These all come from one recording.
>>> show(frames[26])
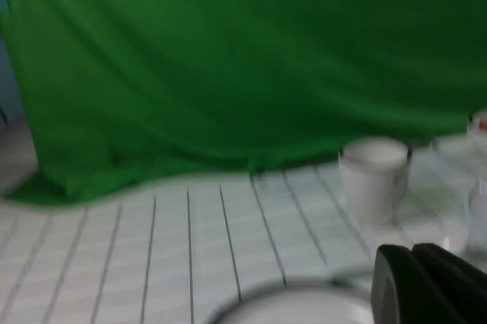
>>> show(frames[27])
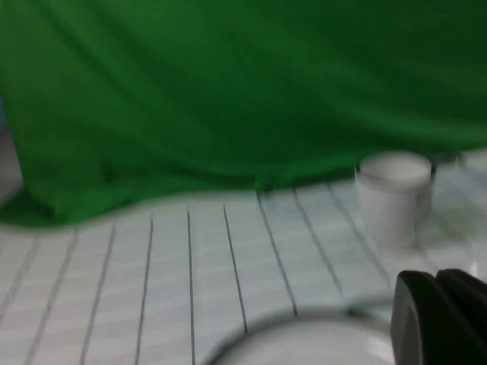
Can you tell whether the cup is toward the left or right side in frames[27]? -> Right
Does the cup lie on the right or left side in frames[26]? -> Right
